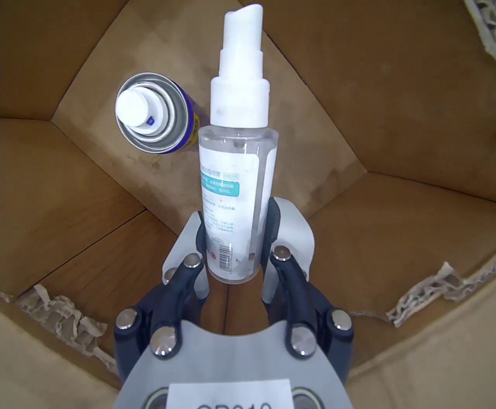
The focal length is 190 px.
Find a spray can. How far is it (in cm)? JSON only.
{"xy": [157, 117], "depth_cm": 9.5}
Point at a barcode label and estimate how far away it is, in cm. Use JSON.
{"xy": [224, 250], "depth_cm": 10.5}
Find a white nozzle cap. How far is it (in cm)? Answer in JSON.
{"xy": [240, 90], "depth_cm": 6.9}
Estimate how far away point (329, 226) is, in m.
0.186
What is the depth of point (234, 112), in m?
0.073
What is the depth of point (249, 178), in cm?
8.2
